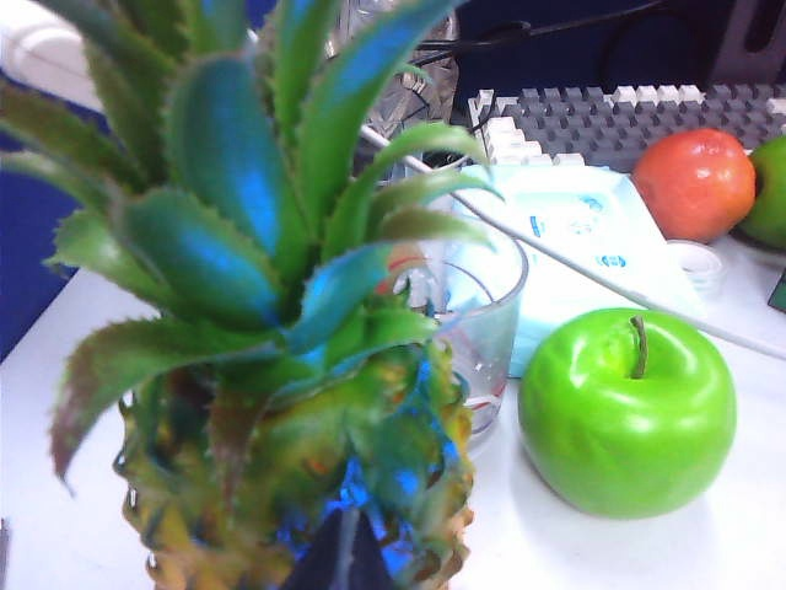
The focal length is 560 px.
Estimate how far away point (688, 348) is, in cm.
20.6
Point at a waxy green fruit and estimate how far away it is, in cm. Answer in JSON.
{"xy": [626, 445], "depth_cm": 18.9}
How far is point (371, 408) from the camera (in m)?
0.120
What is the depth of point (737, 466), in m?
0.248
